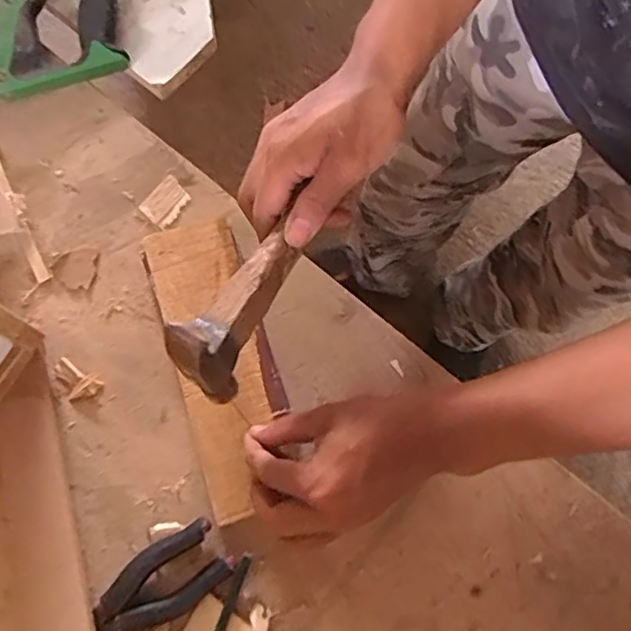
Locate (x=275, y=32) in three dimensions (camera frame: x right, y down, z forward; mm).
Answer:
(-109, -760, 1600)

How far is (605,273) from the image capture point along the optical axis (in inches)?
25.79

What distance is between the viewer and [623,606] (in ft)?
1.49

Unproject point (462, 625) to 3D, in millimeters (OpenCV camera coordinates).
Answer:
(104, 220, 452)

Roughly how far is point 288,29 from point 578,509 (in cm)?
150.0

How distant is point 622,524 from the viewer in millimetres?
464

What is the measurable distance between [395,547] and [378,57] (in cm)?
34.5

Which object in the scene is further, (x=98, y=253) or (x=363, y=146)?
(x=98, y=253)

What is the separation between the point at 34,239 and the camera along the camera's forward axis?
1.691 feet

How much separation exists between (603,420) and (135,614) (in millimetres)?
338

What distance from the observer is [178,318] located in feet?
1.58

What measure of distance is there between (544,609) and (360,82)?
0.39 meters

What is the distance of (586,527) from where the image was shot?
461 millimetres

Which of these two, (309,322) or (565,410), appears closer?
(565,410)

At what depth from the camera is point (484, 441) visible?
39.1cm

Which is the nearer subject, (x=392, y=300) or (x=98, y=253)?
(x=98, y=253)

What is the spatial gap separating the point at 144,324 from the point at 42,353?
83 millimetres

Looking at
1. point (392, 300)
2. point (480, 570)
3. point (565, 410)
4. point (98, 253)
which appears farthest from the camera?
point (392, 300)

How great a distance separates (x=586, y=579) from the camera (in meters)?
0.46

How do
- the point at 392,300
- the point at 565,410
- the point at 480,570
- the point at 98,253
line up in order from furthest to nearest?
the point at 392,300
the point at 98,253
the point at 480,570
the point at 565,410

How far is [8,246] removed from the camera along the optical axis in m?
0.51

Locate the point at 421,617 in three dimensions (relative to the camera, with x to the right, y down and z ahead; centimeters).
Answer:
(7.5, 21.7, 45.4)

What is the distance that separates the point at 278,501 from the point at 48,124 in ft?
1.29
